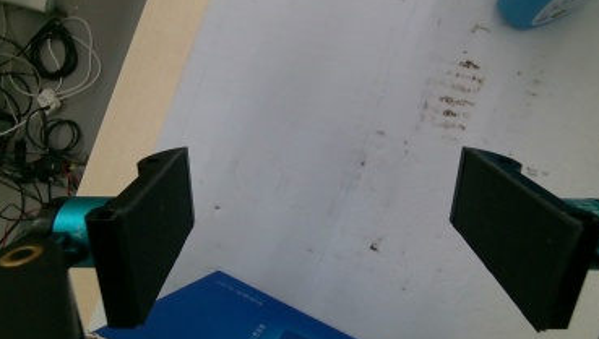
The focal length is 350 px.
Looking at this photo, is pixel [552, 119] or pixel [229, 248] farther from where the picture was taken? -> pixel [229, 248]
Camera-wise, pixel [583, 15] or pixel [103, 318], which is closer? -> pixel [583, 15]
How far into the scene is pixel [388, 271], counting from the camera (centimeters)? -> 31.2 centimetres
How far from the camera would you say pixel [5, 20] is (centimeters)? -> 122.9 centimetres
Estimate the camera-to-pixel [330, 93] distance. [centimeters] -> 32.9 centimetres
